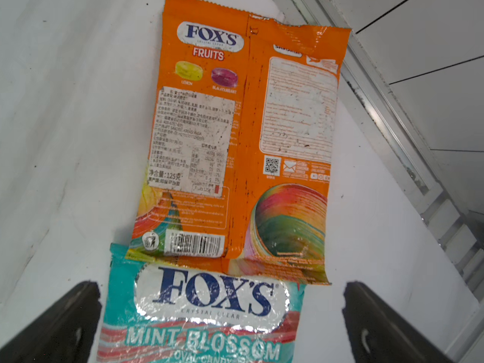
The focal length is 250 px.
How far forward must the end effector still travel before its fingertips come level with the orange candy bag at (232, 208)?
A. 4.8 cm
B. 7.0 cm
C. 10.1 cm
B
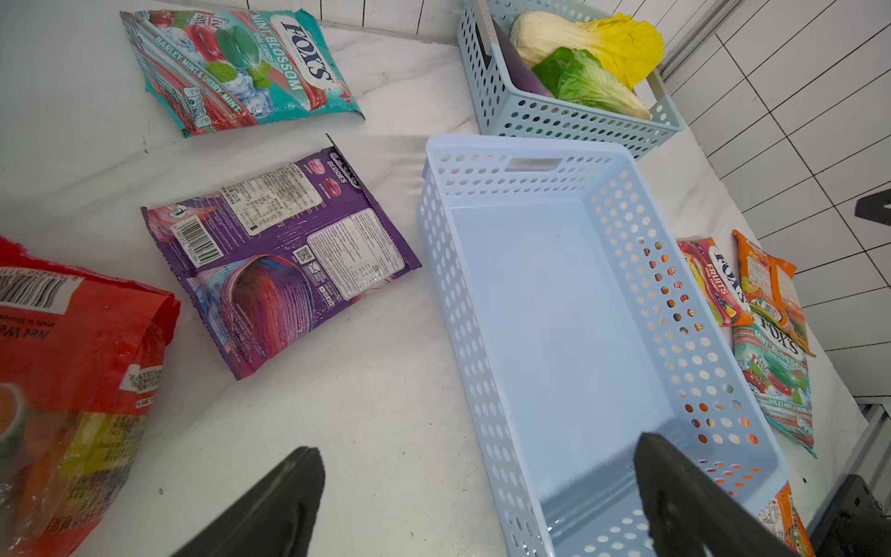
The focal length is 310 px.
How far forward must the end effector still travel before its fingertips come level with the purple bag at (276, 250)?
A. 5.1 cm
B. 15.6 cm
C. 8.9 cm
B
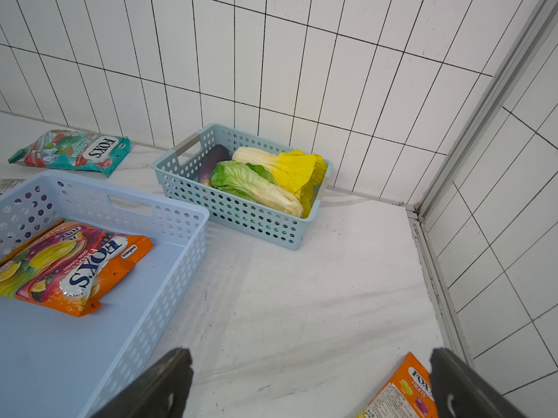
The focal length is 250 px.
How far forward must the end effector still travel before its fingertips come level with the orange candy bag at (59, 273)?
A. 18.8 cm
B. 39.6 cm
A
